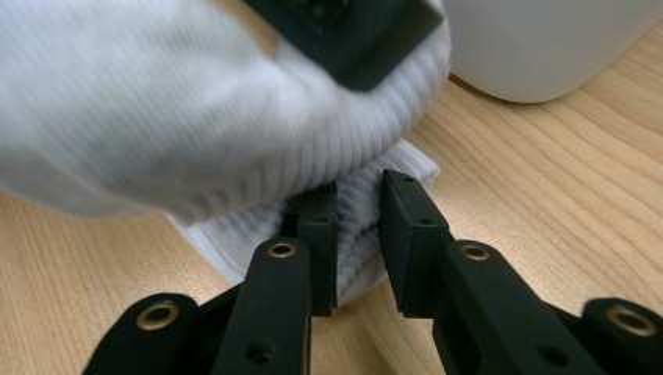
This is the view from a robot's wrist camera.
Prompt: Guess how far pixel 602,180 is from the lens.
1. 7.2 centimetres 2. 4.3 centimetres 3. 12.2 centimetres
Response: 3

Prompt: What's the extra depth of pixel 498,124 beyond pixel 418,252?
1. 12.7 centimetres 2. 6.4 centimetres
Response: 2

Prompt: How far does the camera sit from pixel 346,249?
1. 9.4 centimetres 2. 17.8 centimetres
Response: 1

Prompt: I'm checking: pixel 462,217 further than 7 centimetres from the camera?
1. Yes 2. No
Response: 1

